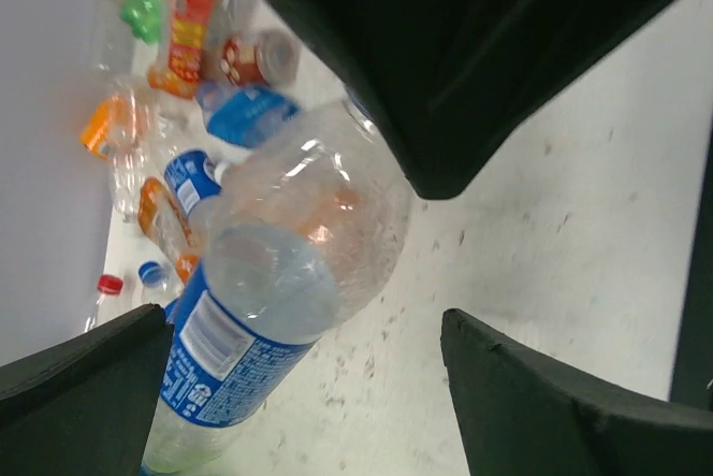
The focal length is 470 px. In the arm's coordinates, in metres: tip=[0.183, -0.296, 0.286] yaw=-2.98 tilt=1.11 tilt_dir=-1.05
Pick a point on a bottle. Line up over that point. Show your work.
Bottle: at (309, 217)
Spot straight below the gripper: (302, 316)
Gap right in the picture ≈ 0.017 m
Gap up in the picture ≈ 0.027 m
Picture right, in the arm's axes = (cos(yaw), sin(yaw)) = (cos(-2.98), sin(-2.98)) = (-0.987, -0.161)
Picture up, in the arm's axes = (-sin(yaw), cos(yaw)) = (0.161, -0.987)
Move = gap right × picture right + gap up × picture up = 0.017 × (-0.987, -0.161) + 0.027 × (0.161, -0.987) = (-0.012, -0.029) m
Goal = tip + move = (0.183, -0.296) + (-0.012, -0.029) = (0.171, -0.325) m
Length of the move = √((-0.012)² + (-0.029)²) = 0.031 m
Already lined up (within 0.02 m)? 0.031 ≥ 0.02, so no
